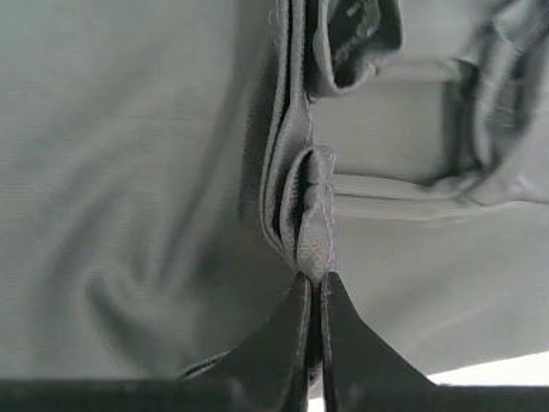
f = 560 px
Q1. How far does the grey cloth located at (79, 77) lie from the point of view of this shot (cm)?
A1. 18.8 cm

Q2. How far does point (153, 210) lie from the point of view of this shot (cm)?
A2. 20.1 cm

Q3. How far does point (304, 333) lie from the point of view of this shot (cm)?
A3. 10.1 cm

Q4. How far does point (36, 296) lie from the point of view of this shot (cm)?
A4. 19.5 cm

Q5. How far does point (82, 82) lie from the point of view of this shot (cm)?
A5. 18.9 cm

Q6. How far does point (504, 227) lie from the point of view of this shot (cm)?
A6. 24.1 cm

